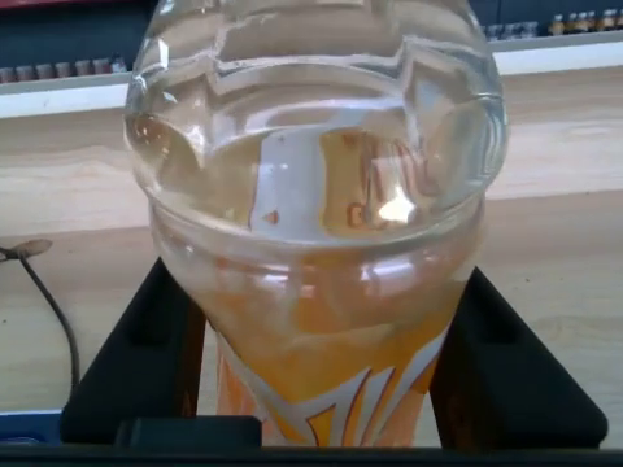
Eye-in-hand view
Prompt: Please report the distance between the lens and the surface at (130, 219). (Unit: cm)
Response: 48.7 centimetres

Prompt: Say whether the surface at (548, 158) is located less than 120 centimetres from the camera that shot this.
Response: yes

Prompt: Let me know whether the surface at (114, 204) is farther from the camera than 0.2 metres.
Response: yes

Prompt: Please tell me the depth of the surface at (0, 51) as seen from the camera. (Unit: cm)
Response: 154.6 centimetres

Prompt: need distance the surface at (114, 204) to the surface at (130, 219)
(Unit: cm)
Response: 2.5 centimetres

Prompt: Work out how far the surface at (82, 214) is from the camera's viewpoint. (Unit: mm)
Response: 480 millimetres

